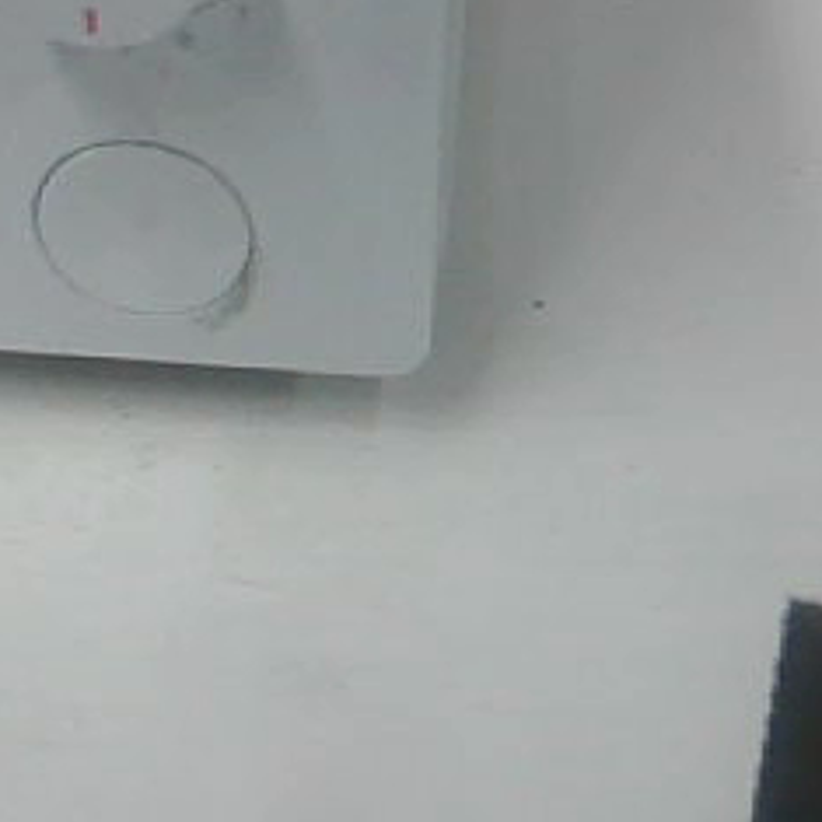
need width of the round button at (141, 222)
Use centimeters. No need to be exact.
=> A grasp on the round button at (141, 222) requires a jaw opening of about 3cm.
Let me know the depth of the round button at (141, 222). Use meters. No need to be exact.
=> The distance between the lens and the round button at (141, 222) is 0.28m.
